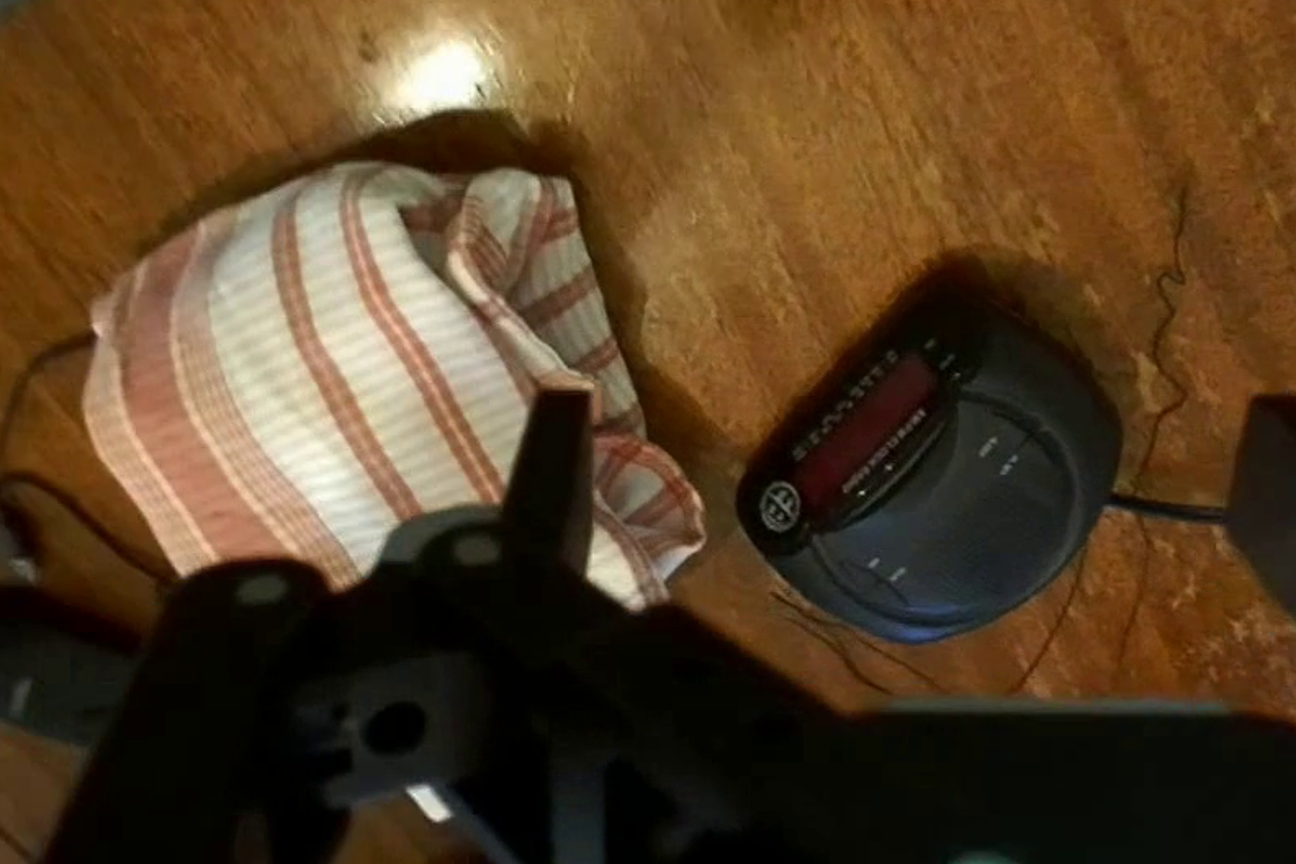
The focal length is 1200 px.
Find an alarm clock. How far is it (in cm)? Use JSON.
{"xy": [936, 486], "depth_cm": 42.9}
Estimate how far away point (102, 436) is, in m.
0.417
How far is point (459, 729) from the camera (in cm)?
11.6
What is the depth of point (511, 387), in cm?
40.3
